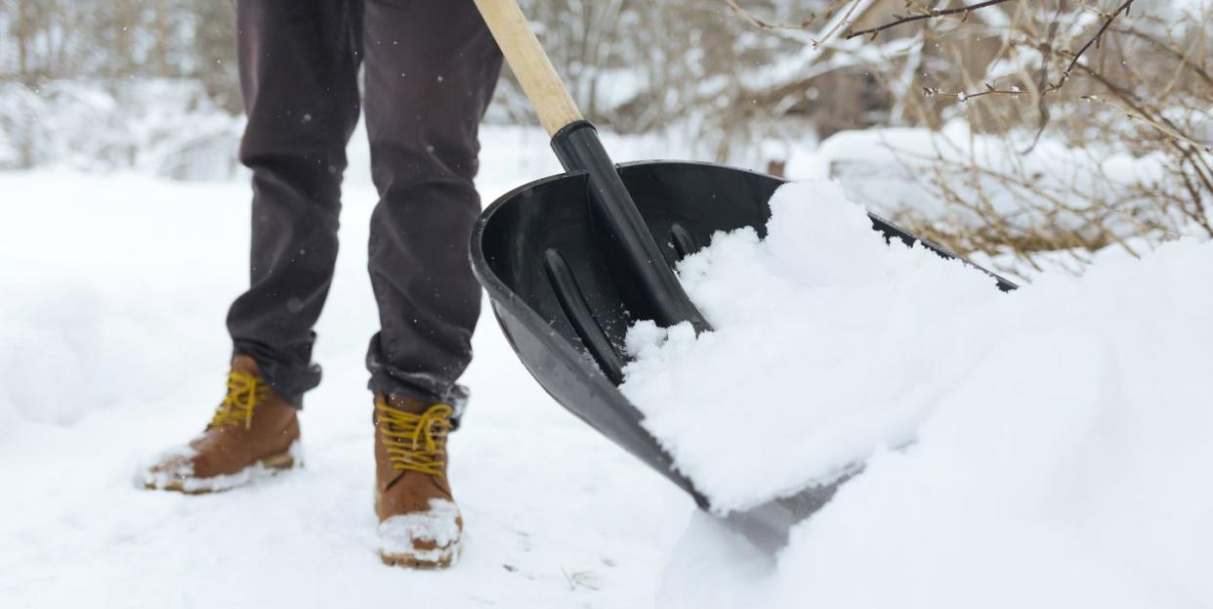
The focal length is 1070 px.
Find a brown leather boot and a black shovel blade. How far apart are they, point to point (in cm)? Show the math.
Brown leather boot: pixel (414, 484), depth ≈ 140.8 cm
Black shovel blade: pixel (595, 292), depth ≈ 120.9 cm
Offset in the image plane ≈ 34.5 cm
Depth offset = 140.8 - 120.9 = 19.9 cm
Straight-line distance = sqrt(offset in the image plane^2 + depth offset^2) = sqrt(34.5^2 + 19.9^2) = 39.8 cm
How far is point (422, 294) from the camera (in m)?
1.434
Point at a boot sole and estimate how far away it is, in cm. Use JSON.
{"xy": [236, 477], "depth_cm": 153.4}
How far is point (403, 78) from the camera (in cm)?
139.8
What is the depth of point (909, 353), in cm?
94.2
